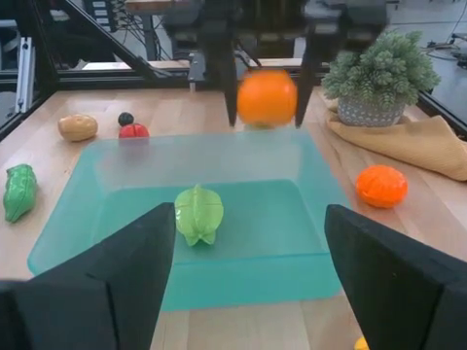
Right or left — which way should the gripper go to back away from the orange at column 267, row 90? Left
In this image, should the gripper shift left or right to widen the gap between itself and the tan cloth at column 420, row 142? Left
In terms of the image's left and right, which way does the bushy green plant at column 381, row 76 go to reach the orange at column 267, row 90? Left
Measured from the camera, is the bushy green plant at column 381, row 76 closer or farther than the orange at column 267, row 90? Farther
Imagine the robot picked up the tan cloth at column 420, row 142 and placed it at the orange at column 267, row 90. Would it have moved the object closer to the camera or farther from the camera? Closer
